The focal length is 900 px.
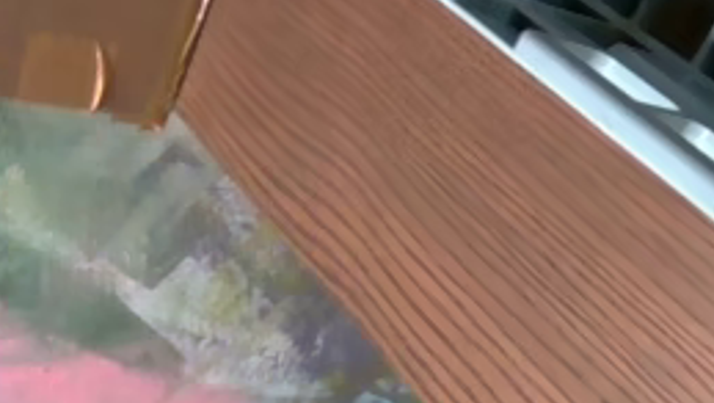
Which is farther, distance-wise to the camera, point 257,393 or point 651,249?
point 257,393

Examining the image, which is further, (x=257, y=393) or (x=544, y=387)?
(x=257, y=393)

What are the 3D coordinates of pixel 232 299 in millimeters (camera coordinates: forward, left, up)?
(743, 95, -79)

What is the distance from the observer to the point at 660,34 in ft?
1.048

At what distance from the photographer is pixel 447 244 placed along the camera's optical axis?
411mm

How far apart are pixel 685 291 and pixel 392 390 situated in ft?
2.129

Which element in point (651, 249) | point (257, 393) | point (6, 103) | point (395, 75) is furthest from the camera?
point (257, 393)

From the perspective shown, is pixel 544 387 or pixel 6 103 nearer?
pixel 544 387

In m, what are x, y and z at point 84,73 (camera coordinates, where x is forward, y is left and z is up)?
(0.565, 0.150, 0.071)

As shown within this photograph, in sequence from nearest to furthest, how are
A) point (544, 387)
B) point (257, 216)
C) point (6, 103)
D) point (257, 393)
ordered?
1. point (544, 387)
2. point (6, 103)
3. point (257, 216)
4. point (257, 393)

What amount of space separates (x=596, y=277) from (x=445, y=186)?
9.4cm

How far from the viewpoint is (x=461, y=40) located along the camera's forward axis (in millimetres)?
415

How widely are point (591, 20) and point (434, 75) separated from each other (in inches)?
5.17

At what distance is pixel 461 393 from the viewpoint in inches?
15.61

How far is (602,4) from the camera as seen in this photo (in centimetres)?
33.1

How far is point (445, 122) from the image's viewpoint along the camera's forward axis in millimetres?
419

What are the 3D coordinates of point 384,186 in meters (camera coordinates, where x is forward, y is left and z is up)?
(0.446, -0.015, 0.007)

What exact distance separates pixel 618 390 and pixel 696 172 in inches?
5.95

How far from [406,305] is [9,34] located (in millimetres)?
266

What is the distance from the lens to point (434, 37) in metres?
0.428

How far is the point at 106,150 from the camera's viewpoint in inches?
24.01

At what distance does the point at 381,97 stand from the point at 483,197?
0.085m

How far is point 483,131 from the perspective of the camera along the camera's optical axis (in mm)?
400
